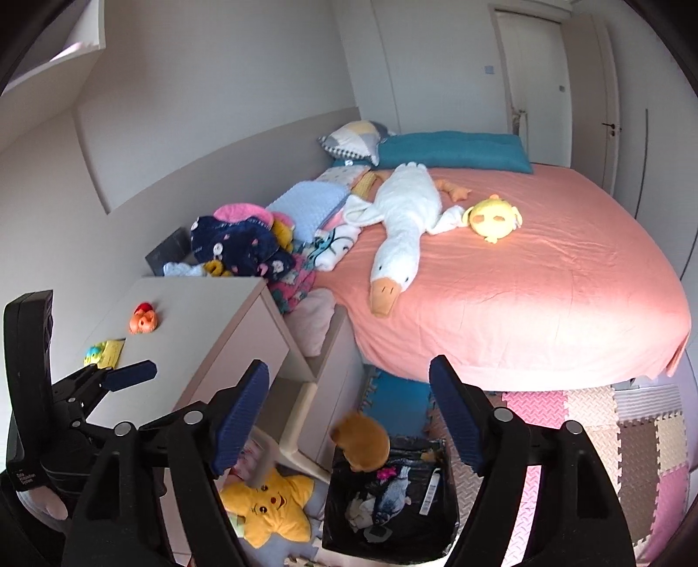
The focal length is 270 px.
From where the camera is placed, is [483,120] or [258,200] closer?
[258,200]

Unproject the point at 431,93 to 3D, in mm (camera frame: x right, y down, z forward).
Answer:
(825, -1998, 2029)

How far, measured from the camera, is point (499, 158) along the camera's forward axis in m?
1.382

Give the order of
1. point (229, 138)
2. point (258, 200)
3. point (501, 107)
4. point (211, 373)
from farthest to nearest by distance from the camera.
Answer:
point (501, 107), point (258, 200), point (229, 138), point (211, 373)

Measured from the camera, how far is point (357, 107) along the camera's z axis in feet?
7.456

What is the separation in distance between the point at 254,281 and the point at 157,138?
0.668 m

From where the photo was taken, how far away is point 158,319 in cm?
42.0

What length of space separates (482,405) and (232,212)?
0.842 metres

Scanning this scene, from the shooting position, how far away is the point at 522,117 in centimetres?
256.3

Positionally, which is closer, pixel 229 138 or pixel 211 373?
pixel 211 373

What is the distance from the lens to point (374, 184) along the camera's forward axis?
147.8cm

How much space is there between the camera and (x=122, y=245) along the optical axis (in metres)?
0.543

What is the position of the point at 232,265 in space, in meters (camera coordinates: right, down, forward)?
(-0.305, -0.073, 0.654)

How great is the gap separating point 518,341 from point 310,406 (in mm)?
625

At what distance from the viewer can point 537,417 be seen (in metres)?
0.743

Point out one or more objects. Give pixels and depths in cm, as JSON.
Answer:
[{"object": "yellow star plush", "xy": [266, 502], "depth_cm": 64.4}]

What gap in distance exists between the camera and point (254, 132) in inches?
40.25

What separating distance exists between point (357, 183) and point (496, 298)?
1014mm
